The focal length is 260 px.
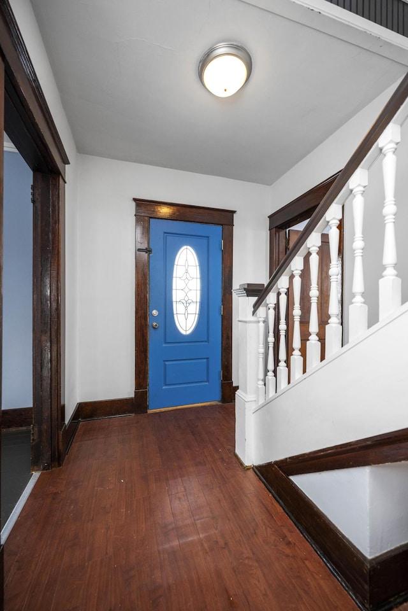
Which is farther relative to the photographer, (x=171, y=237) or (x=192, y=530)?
(x=171, y=237)

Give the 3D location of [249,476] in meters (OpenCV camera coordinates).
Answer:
(0.30, 1.11, 1.71)

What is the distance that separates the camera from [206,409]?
280cm

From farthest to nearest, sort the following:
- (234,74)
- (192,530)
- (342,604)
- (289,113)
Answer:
1. (289,113)
2. (234,74)
3. (192,530)
4. (342,604)

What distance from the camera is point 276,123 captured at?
2.13 metres

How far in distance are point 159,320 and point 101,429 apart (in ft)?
3.74

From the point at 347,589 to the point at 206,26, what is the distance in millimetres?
2686

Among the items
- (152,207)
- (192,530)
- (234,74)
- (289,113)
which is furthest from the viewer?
(152,207)

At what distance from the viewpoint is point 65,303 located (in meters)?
2.08

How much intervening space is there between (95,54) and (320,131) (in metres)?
1.76

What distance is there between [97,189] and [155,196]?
1.88ft

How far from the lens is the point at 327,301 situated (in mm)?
3096

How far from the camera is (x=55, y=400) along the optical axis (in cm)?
177

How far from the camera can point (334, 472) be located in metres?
1.17

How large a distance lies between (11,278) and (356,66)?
3007mm

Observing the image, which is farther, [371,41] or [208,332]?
[208,332]

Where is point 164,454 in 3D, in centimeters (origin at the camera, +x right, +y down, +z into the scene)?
(-30, 111, 196)

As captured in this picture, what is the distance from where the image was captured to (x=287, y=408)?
1.45 meters

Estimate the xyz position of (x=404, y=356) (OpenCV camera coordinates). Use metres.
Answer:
(0.64, 0.16, 0.84)

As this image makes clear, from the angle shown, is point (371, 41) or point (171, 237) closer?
point (371, 41)

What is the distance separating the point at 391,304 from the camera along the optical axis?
2.99 feet

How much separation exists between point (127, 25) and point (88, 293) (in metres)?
1.97

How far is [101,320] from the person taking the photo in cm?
265
